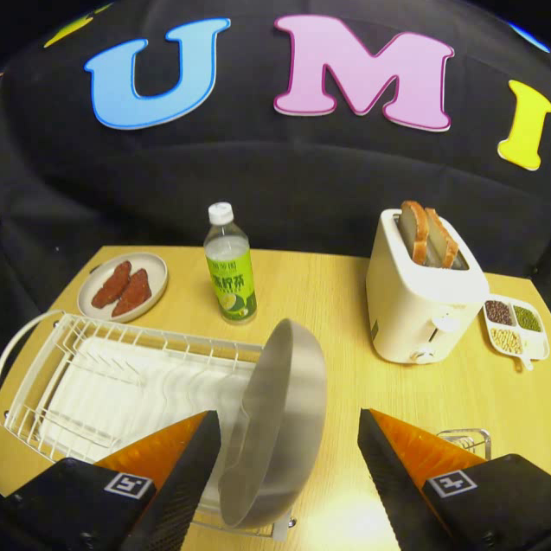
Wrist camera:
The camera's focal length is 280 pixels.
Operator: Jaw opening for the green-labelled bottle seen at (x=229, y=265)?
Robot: About 5.7 cm.
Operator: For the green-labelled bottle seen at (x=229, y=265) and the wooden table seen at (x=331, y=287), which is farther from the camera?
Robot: The wooden table.
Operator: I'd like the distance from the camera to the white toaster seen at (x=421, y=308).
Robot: About 29.8 cm.
